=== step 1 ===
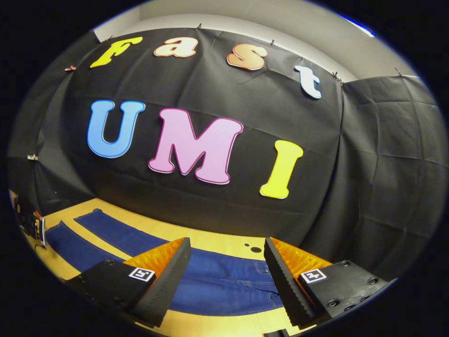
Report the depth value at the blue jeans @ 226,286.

about 33.2cm

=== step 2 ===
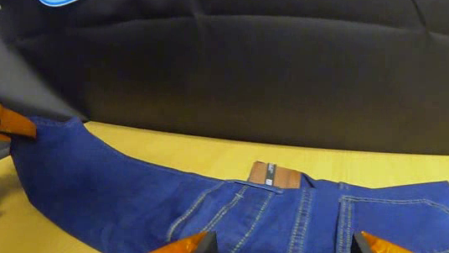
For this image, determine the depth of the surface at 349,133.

about 40.4cm

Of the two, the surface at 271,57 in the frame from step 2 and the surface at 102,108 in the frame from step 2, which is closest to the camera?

the surface at 271,57 in the frame from step 2

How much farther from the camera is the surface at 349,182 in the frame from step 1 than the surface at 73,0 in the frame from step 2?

20.6cm

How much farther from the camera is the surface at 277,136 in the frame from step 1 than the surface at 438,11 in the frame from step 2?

39.8cm

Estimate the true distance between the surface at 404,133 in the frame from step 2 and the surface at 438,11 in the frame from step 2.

about 22.6cm

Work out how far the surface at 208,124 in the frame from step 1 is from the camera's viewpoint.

about 59.0cm

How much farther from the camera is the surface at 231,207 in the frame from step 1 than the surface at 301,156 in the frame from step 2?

24.3cm

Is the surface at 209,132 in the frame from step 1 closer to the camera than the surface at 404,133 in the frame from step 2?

no

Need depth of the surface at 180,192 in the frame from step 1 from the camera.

about 62.6cm

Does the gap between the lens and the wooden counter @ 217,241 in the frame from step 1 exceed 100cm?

no

